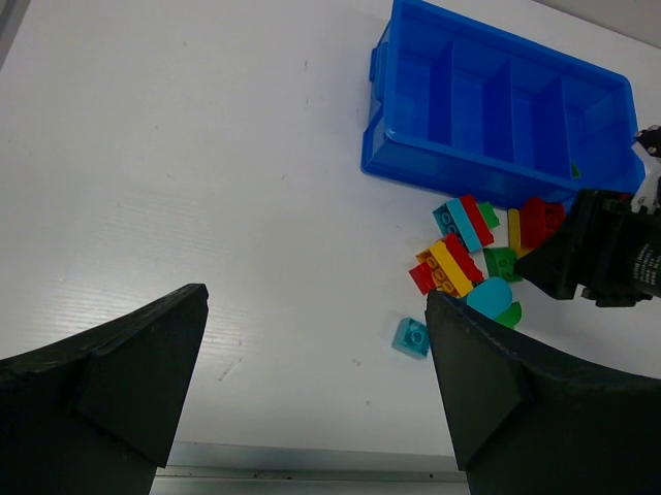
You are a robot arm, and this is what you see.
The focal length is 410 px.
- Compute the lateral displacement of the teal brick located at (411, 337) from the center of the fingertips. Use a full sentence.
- Seen from the wrist camera, the teal brick located at (411, 337) is offset from the fingertips by 3.4 inches right.
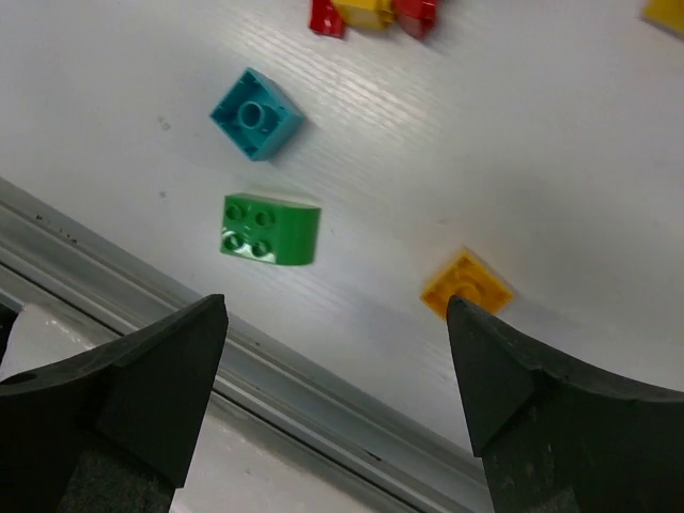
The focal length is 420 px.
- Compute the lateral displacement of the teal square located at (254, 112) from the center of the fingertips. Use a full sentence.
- Seen from the wrist camera, the teal square located at (254, 112) is offset from the fingertips by 1.7 inches left.
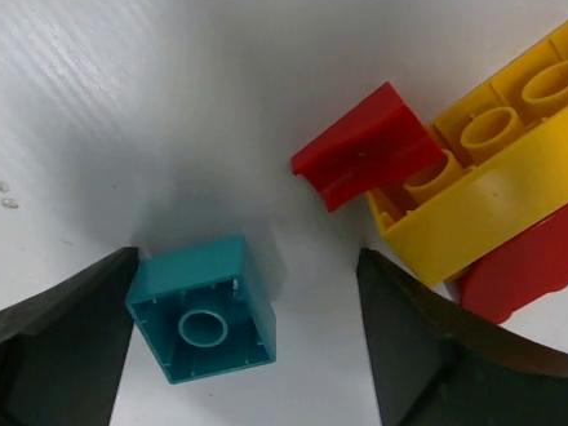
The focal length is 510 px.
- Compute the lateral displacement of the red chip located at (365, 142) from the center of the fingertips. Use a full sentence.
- Seen from the wrist camera, the red chip located at (365, 142) is offset from the fingertips by 1.1 inches right.
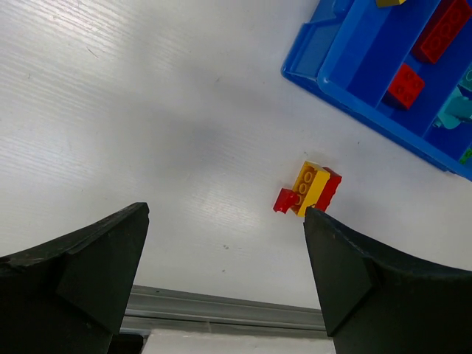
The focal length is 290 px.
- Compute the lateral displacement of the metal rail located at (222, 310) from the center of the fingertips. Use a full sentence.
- Seen from the wrist camera, the metal rail located at (222, 310) is offset from the fingertips by 0.6 inches left.
